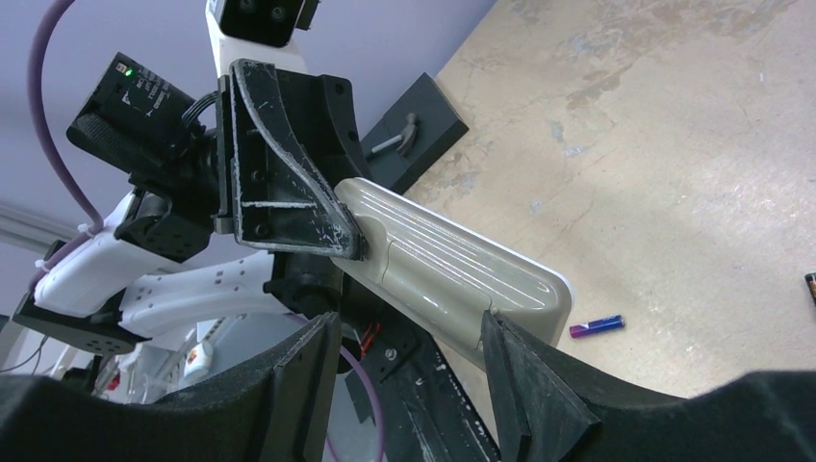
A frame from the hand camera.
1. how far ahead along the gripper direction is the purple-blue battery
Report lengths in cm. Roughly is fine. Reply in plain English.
The approach depth from the fingertips to the purple-blue battery is about 10 cm.
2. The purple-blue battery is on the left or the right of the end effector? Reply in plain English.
The purple-blue battery lies to the gripper's right.
